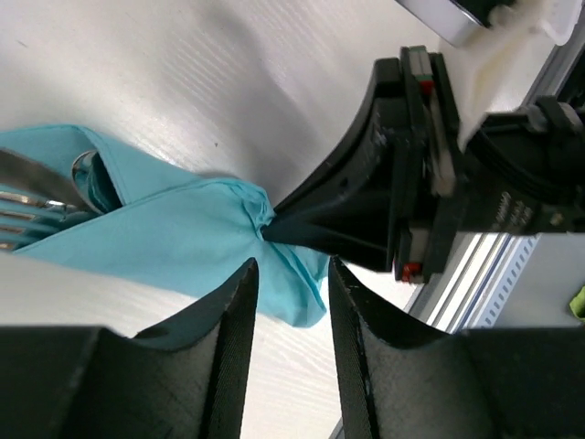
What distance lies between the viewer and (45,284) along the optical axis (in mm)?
170

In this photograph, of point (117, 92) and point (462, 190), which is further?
point (117, 92)

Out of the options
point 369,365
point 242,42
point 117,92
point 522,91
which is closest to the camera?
point 369,365

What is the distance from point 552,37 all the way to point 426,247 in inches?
12.12

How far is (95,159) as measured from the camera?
0.548 ft

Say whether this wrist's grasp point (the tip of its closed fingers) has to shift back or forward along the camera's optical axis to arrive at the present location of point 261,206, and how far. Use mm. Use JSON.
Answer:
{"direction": "forward", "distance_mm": 71}

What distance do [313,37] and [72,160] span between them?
152 millimetres

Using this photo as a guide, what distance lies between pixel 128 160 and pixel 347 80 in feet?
0.488

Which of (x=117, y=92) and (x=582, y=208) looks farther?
(x=117, y=92)

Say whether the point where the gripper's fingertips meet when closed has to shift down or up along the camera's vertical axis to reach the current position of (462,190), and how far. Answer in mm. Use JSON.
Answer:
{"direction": "up", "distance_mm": 30}

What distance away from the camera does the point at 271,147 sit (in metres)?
0.220

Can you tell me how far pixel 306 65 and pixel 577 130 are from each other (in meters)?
0.145

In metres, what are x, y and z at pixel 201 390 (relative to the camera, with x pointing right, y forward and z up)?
(-0.016, 0.060, -0.029)

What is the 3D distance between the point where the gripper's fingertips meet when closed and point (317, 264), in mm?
109

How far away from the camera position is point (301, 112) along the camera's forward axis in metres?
0.224

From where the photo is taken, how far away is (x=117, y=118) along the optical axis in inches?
6.78

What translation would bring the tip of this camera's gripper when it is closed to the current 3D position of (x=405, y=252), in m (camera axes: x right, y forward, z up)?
(0.057, 0.023, 0.004)

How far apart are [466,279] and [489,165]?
0.274 meters

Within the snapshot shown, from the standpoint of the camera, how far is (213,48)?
18.7 centimetres

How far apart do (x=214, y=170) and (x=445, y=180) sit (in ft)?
0.416

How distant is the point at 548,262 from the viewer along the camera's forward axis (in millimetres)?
477

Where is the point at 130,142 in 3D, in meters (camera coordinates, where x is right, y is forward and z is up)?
(-0.082, 0.178, 0.041)

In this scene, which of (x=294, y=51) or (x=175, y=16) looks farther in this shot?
(x=294, y=51)

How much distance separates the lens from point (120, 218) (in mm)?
175

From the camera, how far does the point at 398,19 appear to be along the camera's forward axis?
9.77 inches

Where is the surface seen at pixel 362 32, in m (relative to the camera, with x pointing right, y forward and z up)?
(0.046, 0.235, 0.128)

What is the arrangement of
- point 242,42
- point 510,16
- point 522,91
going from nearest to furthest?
point 510,16, point 242,42, point 522,91
